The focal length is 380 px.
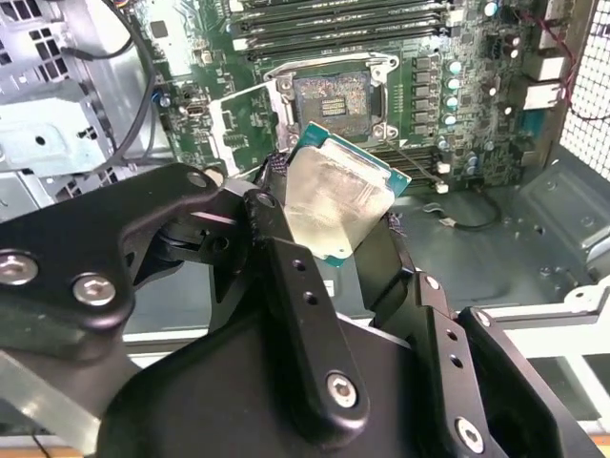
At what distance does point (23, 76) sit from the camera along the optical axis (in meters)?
0.251

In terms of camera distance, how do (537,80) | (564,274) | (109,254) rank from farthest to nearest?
(537,80) → (564,274) → (109,254)

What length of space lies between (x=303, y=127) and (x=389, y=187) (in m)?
0.182

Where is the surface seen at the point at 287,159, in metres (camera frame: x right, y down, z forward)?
(-0.006, -0.025, 0.141)

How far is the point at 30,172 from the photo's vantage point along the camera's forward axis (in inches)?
9.99

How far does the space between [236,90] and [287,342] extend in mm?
267

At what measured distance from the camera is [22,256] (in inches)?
2.32

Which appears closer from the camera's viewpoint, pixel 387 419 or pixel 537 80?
pixel 387 419

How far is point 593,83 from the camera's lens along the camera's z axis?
23.6 centimetres

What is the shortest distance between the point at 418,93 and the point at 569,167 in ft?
0.393

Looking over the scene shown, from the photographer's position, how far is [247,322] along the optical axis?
0.074 meters

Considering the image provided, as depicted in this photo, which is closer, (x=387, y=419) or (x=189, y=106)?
(x=387, y=419)

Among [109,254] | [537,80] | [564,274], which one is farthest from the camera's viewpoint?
[537,80]

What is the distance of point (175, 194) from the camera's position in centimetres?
9.3

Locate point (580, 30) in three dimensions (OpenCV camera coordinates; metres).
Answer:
(0.179, -0.127, 0.241)

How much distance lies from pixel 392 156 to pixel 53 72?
0.895ft

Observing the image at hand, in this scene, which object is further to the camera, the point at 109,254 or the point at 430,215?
the point at 430,215

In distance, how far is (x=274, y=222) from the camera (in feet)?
0.342

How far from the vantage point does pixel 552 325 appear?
227mm

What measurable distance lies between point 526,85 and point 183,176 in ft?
0.884

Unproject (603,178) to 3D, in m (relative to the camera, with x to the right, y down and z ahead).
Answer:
(0.190, -0.031, 0.236)

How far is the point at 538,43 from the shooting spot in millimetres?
261

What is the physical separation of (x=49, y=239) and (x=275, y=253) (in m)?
0.044
